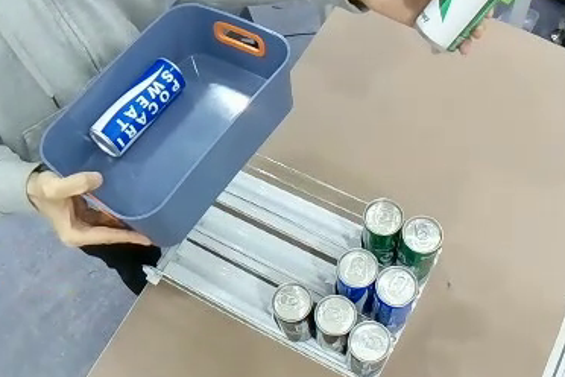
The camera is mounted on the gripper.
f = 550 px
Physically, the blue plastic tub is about 29 cm in length.
